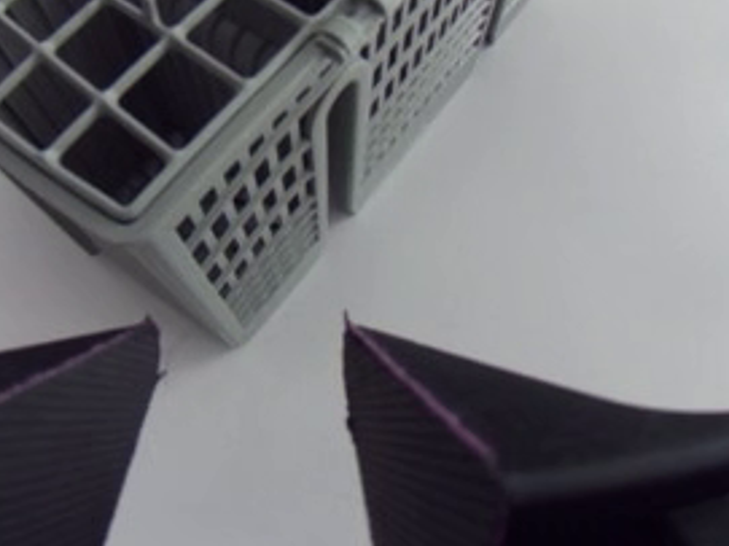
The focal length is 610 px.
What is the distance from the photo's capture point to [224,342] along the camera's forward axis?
20.3 cm

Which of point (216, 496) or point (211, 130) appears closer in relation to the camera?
point (211, 130)

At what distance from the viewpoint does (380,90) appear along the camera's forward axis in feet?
0.50

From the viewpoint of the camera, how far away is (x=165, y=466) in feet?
0.62

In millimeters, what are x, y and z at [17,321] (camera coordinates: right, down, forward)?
(-127, 22, 200)

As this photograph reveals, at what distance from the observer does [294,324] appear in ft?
0.68

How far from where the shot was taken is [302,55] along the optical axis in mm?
100

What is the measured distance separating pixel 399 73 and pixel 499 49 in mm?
107

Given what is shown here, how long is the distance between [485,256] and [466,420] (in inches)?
6.34

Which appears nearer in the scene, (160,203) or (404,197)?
(160,203)

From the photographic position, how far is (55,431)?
6.7 centimetres

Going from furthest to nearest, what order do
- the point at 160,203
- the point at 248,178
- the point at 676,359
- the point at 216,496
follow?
the point at 676,359, the point at 216,496, the point at 248,178, the point at 160,203

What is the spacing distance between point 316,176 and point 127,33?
0.199 feet

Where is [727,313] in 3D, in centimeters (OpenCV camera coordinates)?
(14.6, 2.1, 21.5)

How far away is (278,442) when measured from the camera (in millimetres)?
194

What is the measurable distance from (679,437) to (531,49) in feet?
0.75

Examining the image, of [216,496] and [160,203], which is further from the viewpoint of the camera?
[216,496]

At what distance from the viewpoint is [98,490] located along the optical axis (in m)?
0.08

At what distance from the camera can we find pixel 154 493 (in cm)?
18.6

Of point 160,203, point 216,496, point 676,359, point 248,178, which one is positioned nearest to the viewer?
point 160,203

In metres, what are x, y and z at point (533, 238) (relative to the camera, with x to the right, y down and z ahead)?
(0.063, -0.012, 0.220)

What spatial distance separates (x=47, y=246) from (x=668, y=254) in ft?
0.79

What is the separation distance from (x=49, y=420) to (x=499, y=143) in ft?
0.66
